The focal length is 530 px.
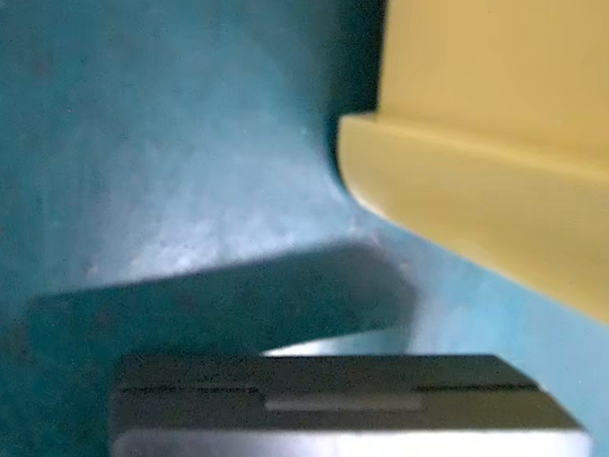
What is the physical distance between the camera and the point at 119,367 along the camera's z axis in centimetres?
8.1

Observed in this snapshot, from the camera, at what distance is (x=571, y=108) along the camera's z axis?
6.3 centimetres

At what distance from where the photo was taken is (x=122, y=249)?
8.0cm

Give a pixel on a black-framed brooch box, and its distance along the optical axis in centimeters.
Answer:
[340, 444], 8.1 centimeters

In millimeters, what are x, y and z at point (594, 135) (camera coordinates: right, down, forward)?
(26, -8, 61)

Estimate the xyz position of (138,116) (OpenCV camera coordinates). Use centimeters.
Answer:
(-2.4, -1.6, 7.6)

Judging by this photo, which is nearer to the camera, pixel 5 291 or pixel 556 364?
pixel 5 291

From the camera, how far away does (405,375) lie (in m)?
0.096

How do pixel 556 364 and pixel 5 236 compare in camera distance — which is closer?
pixel 5 236

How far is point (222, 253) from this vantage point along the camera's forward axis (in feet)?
0.291

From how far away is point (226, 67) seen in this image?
3.19 inches

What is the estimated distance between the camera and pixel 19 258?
7.2cm

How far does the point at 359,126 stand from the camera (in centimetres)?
8.7

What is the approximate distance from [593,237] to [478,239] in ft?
0.045

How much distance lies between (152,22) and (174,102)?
11mm

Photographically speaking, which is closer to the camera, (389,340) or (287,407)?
(287,407)

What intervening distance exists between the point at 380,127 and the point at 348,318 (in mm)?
36
